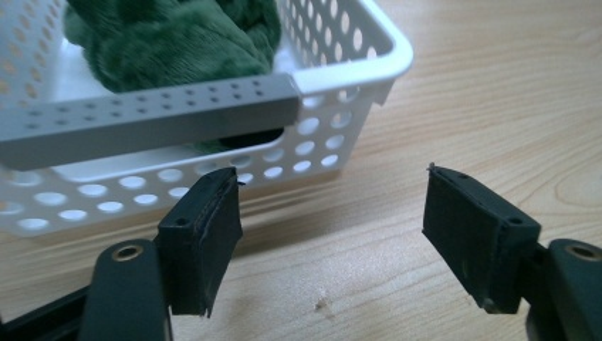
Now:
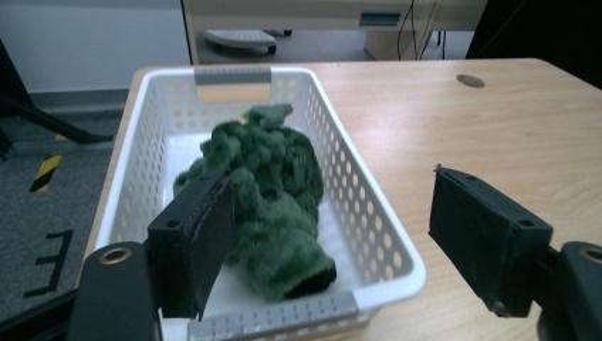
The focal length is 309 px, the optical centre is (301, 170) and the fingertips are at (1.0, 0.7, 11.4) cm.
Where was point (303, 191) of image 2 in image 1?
[250, 24]
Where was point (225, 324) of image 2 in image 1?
[85, 110]
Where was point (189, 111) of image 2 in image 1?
out of view
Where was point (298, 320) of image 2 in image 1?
[198, 107]
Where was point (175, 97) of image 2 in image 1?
out of view
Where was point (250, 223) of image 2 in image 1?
[147, 23]
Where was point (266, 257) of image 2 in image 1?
[174, 69]
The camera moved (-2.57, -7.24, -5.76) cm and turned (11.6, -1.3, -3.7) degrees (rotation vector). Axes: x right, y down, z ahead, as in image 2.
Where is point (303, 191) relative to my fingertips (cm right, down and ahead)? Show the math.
Same point in image 1: (250, 24)
Lens distortion: small
Corrected for the turn = (250, 24) rotated by (-11.6, 1.3, 3.7) degrees = (267, 93)
Disparity in y = 93 - 191 = -98 px
Pixels from centre = 93 - 170 = -77 px
Depth = (focal length × move down - pixels from centre × move ahead) / disparity = (309 × (-7.24) - (-77) × (-5.76)) / (-98) = (-2237.16 - 443.52) / (-98) = -2680.68 / (-98) = 27.4 cm
Right of the camera = (x - centre x) × depth / focal length = (303 - 301) × 27.4 / 309 = 0.2 cm
Down from the camera = (y - centre y) × depth / focal length = (191 - 170) × 27.4 / 309 = 1.9 cm
From the fingertips = (right, down, depth) - fingertips = (0.2, 1.9, 27.4) - (1.0, 0.7, 11.4) = (-0.8, 1.2, 16.0) cm
Would closing now pinch that exact spot? no
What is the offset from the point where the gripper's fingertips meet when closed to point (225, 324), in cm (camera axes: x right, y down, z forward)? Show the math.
Same point in image 1: (85, 110)
Lens distortion: small
Corrected for the turn = (85, 110) rotated by (-11.6, 1.3, 3.7) degrees = (102, 161)
Disparity in y = 161 - 324 = -163 px
Pixels from centre = 161 - 170 = -9 px
Depth = (focal length × move down - pixels from centre × move ahead) / disparity = (309 × (-7.24) - (-9) × (-5.76)) / (-163) = (-2237.16 - 51.84) / (-163) = -2289 / (-163) = 14.0 cm
Right of the camera = (x - centre x) × depth / focal length = (225 - 301) × 14.0 / 309 = -3.4 cm
Down from the camera = (y - centre y) × depth / focal length = (324 - 170) × 14.0 / 309 = 7.0 cm
From the fingertips = (right, down, depth) - fingertips = (-3.4, 7.0, 14.0) - (1.0, 0.7, 11.4) = (-4.4, 6.3, 2.6) cm
Would closing now pinch that exact spot? no
